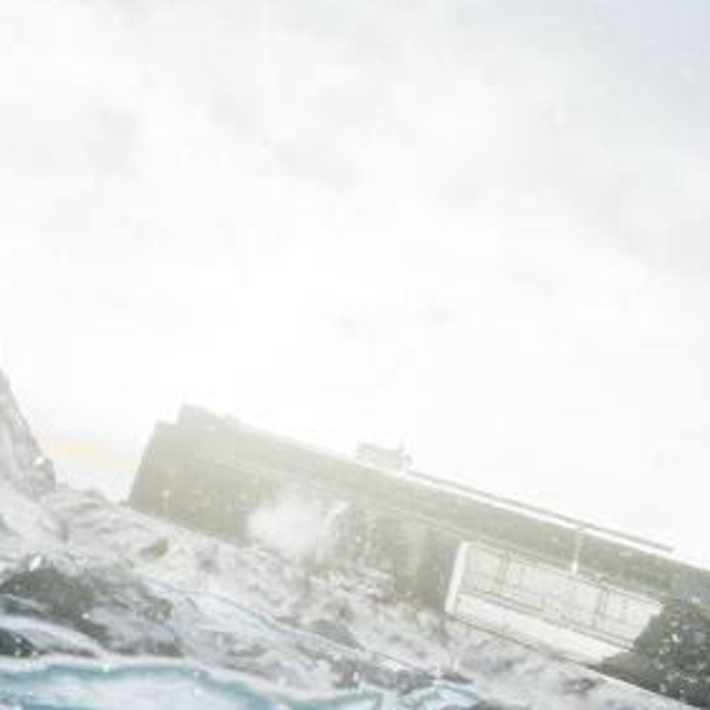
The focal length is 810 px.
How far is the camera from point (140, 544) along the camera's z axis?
28.3 m

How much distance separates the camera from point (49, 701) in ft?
47.2

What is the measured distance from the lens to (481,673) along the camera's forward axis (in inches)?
1048

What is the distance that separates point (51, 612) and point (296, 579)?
12.3 m

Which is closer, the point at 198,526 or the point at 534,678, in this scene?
the point at 534,678

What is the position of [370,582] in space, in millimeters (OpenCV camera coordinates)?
(482, 8772, 32881)

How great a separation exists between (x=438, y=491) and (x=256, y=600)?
34.8 feet

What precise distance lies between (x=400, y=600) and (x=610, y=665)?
7.52 meters

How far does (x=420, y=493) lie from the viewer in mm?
34984

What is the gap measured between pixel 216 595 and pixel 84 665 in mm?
11255

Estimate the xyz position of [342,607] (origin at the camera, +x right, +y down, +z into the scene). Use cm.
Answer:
(-51, 820, 2768)

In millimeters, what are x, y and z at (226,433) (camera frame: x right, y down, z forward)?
(-6015, 3499, 37445)

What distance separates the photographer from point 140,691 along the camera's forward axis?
1647 centimetres

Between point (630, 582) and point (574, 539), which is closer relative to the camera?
point (630, 582)

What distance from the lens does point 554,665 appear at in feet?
90.8

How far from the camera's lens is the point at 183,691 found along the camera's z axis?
17252mm

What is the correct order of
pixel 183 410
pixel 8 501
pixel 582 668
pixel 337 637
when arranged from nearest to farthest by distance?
pixel 337 637 < pixel 8 501 < pixel 582 668 < pixel 183 410

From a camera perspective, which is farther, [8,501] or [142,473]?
[142,473]

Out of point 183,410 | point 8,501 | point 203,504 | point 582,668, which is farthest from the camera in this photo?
point 183,410

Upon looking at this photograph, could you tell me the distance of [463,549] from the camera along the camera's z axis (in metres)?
32.1

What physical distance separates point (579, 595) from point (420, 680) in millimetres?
9514

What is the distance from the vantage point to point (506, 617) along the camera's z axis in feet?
102

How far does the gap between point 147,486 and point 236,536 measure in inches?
181
